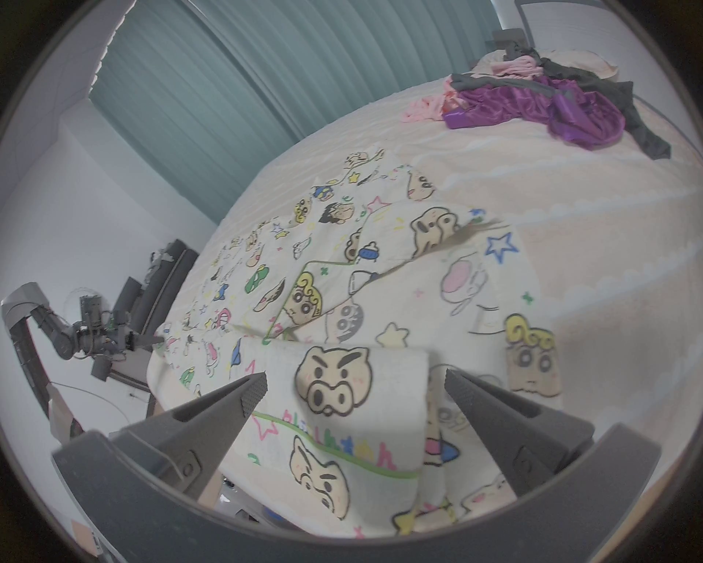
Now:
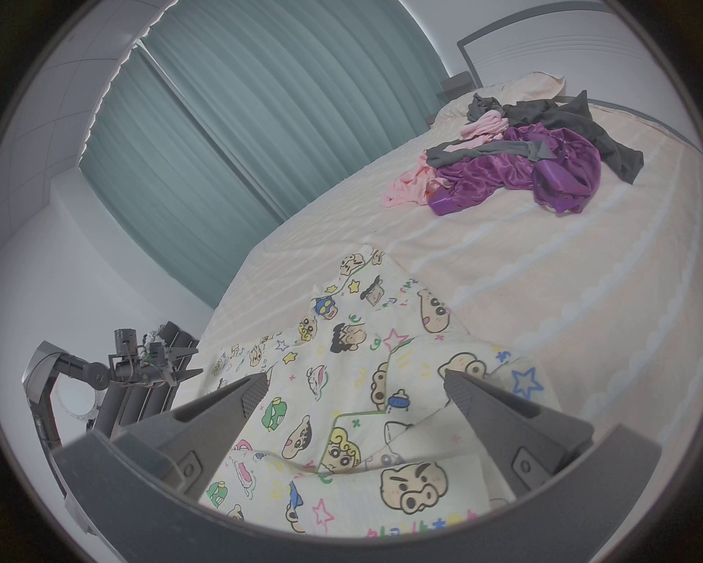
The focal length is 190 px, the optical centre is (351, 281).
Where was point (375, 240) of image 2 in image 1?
[383, 144]
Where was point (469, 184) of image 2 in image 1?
[487, 108]
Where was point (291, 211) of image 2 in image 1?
[308, 130]
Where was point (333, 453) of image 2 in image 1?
[296, 297]
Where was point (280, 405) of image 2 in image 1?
[263, 270]
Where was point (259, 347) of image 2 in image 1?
[256, 232]
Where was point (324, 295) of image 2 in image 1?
[324, 185]
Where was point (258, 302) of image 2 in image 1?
[263, 204]
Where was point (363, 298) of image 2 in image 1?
[359, 184]
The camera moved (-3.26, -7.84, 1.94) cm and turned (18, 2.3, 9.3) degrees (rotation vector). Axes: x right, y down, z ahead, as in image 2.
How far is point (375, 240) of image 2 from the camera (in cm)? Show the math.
Same point in image 1: (383, 144)
Lens distortion: too large to triangulate
Depth by eye: about 36.3 cm
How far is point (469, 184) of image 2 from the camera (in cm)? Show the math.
Same point in image 1: (487, 108)
Lens distortion: too large to triangulate
Depth by eye: about 28.0 cm
